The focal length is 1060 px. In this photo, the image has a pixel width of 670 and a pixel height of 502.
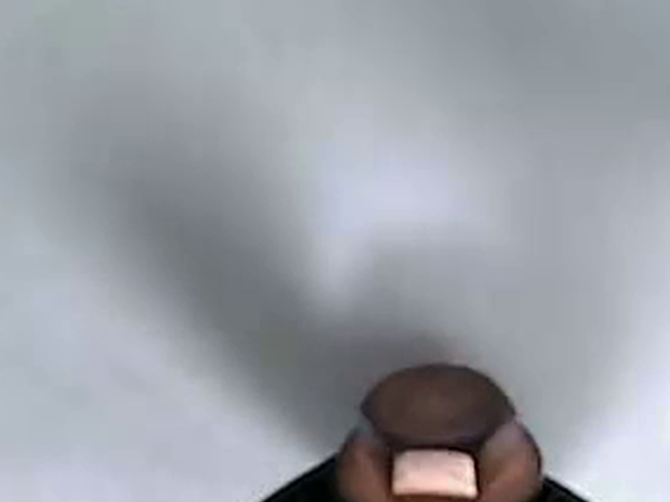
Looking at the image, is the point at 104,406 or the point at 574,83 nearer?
the point at 574,83

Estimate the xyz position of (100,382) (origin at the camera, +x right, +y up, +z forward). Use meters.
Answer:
(-0.027, -0.015, 0.128)

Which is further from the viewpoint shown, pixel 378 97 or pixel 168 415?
pixel 168 415

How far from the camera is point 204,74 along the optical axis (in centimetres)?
10.9

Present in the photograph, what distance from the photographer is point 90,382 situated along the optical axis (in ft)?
0.422

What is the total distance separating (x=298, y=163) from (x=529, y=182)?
0.078 ft

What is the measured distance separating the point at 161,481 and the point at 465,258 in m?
0.049

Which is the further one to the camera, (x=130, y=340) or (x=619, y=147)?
(x=130, y=340)

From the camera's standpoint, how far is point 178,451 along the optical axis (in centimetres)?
13.1

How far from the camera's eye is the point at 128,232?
0.390ft

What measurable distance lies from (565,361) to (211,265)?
0.040 m

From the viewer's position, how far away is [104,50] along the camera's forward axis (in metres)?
0.111

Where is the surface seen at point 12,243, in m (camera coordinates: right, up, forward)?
(-0.034, 0.001, 0.122)

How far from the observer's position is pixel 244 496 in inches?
5.19

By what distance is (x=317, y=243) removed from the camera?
0.115m

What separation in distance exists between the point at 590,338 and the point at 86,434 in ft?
0.202

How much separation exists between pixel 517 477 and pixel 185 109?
5.1cm

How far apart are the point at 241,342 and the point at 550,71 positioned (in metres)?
0.046

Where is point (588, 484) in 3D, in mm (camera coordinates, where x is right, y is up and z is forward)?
(30, -27, 121)

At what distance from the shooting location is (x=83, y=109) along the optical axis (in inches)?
4.48

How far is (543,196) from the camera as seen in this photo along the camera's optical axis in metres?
0.108
